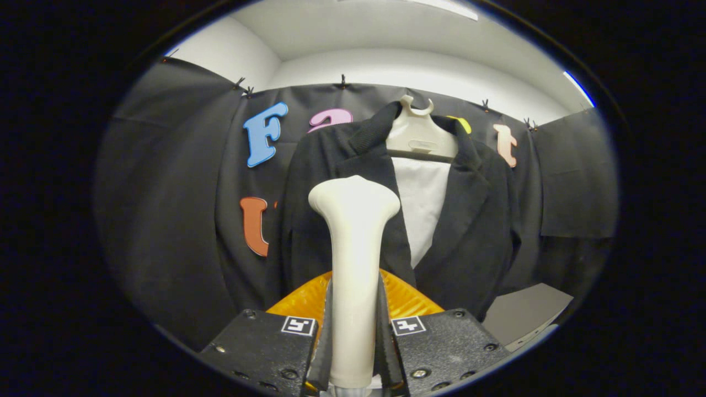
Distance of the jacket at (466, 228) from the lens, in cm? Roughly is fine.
20cm.
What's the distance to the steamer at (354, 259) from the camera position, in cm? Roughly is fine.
12cm.
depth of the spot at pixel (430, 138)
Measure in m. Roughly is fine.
0.25m.
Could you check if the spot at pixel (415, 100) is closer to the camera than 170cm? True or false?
True.
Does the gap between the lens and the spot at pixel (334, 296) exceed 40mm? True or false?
True.
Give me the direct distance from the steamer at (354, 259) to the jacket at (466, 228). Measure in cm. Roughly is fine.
16cm.
